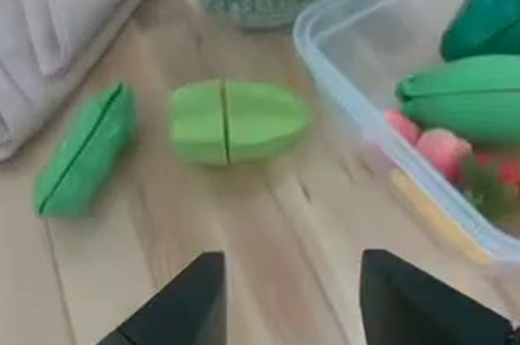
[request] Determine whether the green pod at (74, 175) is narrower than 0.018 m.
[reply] nope
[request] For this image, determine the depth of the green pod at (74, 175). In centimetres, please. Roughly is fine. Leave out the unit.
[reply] 32
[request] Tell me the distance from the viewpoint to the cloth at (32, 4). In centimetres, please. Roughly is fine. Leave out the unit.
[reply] 40
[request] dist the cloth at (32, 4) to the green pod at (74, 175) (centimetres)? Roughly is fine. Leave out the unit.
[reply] 15
